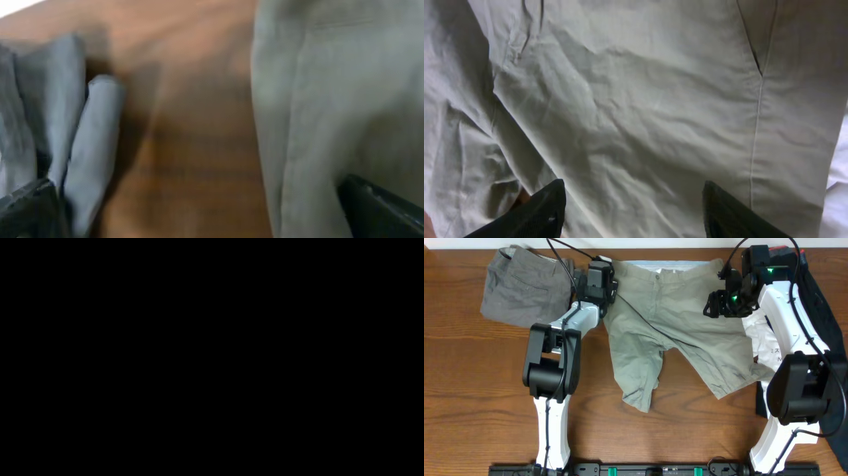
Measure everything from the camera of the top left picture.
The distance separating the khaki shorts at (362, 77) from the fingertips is 79 mm.
